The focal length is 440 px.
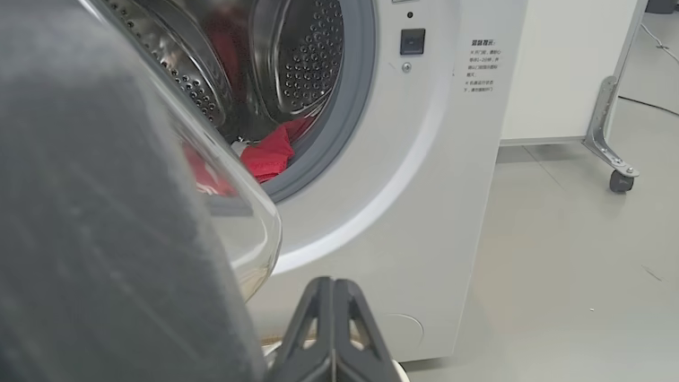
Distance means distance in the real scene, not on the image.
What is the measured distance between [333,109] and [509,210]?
71.6 cm

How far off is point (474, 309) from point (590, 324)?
189 millimetres

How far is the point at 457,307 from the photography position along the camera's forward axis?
0.548 m

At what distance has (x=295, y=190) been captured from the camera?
443mm

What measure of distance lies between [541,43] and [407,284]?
2.463 feet

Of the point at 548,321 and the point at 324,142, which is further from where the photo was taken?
the point at 548,321

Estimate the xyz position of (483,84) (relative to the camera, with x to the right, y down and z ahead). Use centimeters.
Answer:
(12.7, -9.2, 39.8)

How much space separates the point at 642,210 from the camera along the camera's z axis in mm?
989

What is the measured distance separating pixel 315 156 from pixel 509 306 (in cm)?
50.1

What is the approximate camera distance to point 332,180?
0.445m

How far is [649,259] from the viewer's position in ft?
2.755

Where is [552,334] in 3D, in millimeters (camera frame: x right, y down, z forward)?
(346, 234, 683)

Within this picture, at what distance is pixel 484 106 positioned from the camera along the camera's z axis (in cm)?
40.9

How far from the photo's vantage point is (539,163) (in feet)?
3.891

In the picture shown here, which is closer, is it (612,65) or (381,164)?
(381,164)

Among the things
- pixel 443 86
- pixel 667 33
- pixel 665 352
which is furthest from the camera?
pixel 667 33

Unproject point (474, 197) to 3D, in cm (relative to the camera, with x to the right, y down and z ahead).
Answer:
(14.1, 0.8, 46.0)

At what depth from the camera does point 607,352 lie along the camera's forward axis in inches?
25.54

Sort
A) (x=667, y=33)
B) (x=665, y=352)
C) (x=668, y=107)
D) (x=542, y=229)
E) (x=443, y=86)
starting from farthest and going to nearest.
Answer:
(x=667, y=33) → (x=668, y=107) → (x=542, y=229) → (x=665, y=352) → (x=443, y=86)

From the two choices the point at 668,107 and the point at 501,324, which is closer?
the point at 501,324

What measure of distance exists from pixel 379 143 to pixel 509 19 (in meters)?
0.149

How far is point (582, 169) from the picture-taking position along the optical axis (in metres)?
1.156

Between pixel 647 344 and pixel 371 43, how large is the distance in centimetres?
65.2
